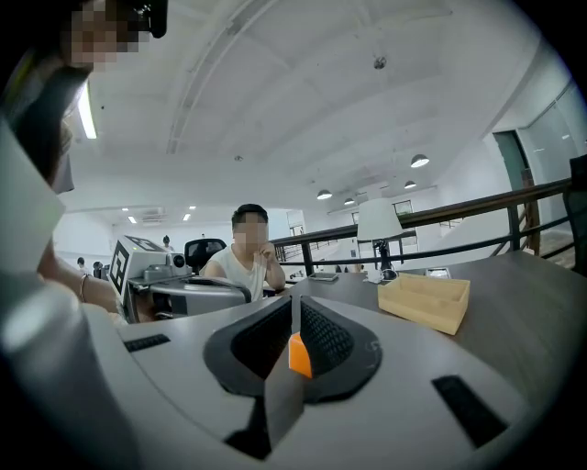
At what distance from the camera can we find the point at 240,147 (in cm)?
313.6

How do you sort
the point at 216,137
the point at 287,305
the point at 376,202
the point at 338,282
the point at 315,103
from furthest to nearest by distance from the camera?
the point at 216,137 → the point at 315,103 → the point at 338,282 → the point at 376,202 → the point at 287,305

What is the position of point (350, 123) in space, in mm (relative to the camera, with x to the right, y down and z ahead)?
(1403, -2685, 2811)

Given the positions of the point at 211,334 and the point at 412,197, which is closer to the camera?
the point at 211,334

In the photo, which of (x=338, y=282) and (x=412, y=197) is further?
(x=412, y=197)

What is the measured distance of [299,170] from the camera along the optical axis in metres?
4.655

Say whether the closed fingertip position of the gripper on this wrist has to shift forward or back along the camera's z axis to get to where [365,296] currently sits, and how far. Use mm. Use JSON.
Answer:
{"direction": "forward", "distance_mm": 347}

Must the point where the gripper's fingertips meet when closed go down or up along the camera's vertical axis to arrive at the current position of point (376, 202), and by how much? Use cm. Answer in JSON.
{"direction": "up", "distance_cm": 17.6}

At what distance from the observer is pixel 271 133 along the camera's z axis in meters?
2.939

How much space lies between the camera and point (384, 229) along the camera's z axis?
0.502 metres

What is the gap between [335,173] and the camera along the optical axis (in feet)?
16.380

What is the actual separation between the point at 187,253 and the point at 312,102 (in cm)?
330.2

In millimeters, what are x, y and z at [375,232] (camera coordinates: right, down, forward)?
(330, 6, 519)

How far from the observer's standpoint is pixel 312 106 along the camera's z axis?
230.8 cm

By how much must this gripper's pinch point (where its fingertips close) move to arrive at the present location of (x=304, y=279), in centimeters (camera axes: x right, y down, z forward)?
(6.5, 24.1, 71.2)

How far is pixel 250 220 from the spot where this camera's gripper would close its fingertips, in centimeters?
63.1

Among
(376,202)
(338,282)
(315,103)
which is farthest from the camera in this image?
(315,103)

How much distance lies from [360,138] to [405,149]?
5.864ft

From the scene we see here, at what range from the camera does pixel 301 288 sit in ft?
2.233

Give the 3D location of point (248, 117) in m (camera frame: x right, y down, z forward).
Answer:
(-0.953, -2.350, 2.306)

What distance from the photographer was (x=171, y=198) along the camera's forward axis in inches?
141.64

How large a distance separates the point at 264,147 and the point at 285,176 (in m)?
1.590

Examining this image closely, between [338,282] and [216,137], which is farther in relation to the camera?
[216,137]

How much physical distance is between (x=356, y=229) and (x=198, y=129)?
11.284 feet

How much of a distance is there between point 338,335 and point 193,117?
11.183 feet

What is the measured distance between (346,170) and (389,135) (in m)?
1.953

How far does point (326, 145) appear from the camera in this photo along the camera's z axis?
3.596m
